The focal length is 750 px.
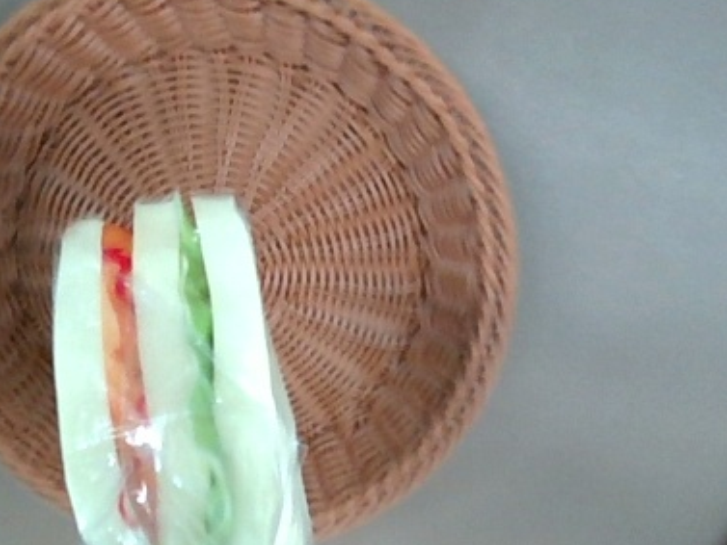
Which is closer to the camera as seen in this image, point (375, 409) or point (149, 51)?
point (149, 51)

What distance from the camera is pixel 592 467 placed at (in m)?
0.45

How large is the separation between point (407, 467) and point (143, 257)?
247 mm

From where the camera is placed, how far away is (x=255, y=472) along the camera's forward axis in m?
0.14

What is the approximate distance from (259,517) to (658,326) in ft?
1.11

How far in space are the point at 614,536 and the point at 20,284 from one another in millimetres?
376

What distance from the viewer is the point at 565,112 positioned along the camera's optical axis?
39.7 cm

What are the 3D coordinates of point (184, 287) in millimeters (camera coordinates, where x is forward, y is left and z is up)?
(159, 39, -3)

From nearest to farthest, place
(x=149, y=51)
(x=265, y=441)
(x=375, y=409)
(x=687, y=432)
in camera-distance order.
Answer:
1. (x=265, y=441)
2. (x=149, y=51)
3. (x=375, y=409)
4. (x=687, y=432)

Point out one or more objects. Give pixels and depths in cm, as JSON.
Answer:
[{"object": "basket", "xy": [326, 137], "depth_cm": 37.8}, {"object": "sandwich", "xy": [176, 426], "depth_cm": 14.4}]

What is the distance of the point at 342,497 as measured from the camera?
38.4 centimetres

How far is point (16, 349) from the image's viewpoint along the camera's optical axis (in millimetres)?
385

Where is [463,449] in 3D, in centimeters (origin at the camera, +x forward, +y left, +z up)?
(43.9, -5.8, -10.4)

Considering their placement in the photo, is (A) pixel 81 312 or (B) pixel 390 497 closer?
(A) pixel 81 312

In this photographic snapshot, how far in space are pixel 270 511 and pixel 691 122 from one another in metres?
0.34

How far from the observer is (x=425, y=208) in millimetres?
387

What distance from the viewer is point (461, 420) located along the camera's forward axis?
370 mm

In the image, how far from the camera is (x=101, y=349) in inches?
5.92
